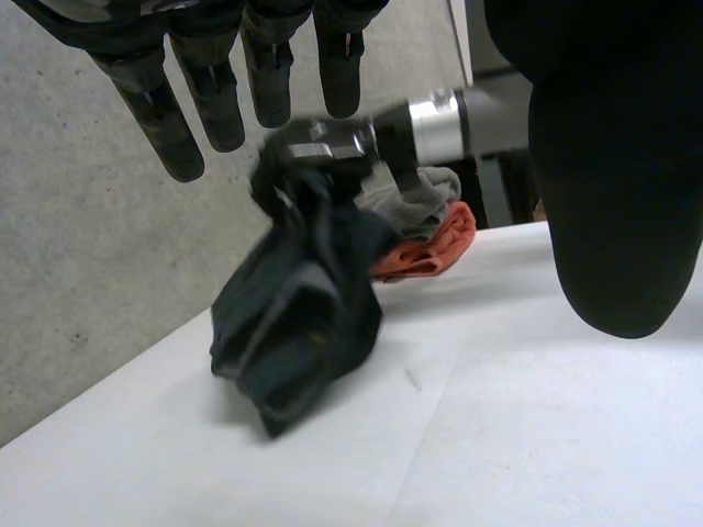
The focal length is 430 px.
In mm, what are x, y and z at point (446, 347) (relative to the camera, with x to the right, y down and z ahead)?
(94, 80, 431)

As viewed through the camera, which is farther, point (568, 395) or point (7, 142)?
point (7, 142)

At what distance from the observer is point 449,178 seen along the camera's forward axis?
25.97 inches

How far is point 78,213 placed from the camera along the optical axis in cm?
64.9

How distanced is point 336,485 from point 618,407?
0.665 ft

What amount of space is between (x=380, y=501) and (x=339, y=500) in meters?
0.030

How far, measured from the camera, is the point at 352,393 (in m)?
0.406

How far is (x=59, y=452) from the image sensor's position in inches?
18.74

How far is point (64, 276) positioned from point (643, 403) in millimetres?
706

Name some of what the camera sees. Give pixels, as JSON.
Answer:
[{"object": "grey cloth", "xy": [424, 197]}]

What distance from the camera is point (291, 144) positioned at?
1.329 feet

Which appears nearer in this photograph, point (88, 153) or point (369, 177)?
point (369, 177)

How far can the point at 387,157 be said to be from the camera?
0.407 meters

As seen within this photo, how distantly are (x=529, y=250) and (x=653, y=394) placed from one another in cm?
31.8

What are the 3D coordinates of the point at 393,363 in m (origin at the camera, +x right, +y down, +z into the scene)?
(0.041, 0.097, 0.431)

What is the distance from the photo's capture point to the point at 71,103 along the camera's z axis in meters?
0.657

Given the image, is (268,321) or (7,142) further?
(7,142)

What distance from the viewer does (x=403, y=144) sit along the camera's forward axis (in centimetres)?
39.5
